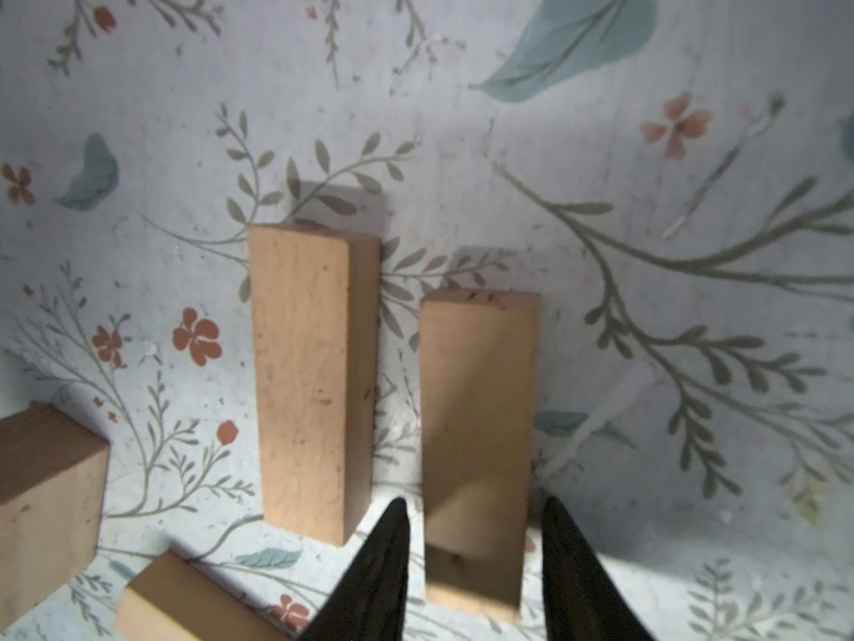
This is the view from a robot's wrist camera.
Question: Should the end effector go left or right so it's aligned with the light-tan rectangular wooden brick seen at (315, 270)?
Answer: Left.

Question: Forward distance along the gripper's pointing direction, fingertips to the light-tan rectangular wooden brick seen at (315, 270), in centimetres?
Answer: 1.0 centimetres.

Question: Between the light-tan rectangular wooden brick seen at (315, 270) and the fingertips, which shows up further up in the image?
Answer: The light-tan rectangular wooden brick seen at (315, 270).

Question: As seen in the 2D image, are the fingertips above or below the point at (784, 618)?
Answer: Above.

